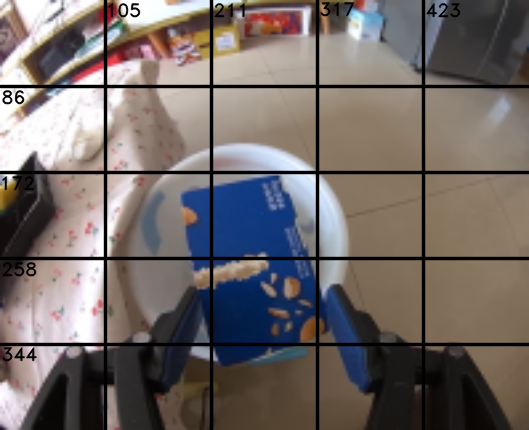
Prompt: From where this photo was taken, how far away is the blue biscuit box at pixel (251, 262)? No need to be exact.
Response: 115 millimeters.

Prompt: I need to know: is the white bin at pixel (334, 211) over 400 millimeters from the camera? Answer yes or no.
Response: No.

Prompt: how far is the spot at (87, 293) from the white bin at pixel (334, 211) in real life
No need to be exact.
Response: 210 millimeters.

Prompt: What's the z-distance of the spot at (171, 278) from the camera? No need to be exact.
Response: 246 millimeters.

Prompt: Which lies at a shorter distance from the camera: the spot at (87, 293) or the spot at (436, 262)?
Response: The spot at (87, 293).

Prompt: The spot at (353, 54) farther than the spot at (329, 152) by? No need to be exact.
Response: 229 millimeters.

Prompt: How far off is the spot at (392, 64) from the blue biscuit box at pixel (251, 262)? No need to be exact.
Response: 1156 millimeters.

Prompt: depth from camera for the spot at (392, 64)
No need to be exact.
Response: 807 millimeters.

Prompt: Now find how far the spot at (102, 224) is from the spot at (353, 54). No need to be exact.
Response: 1112 millimeters.

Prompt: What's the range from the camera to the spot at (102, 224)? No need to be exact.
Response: 183 millimeters.

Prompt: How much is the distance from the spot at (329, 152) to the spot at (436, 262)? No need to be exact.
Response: 393 millimeters.

